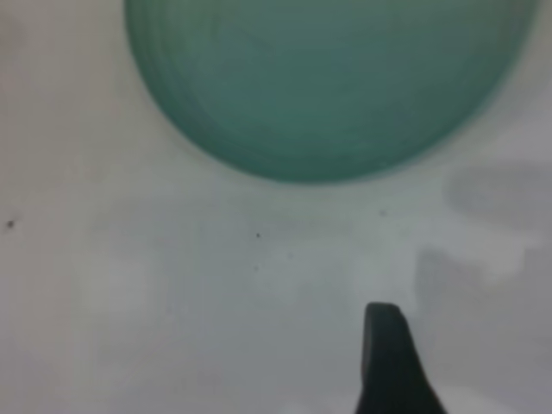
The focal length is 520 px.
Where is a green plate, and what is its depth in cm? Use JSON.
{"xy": [294, 90], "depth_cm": 26.6}
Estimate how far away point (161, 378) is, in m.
0.28
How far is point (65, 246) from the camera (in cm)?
30.8
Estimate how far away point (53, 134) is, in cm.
31.7
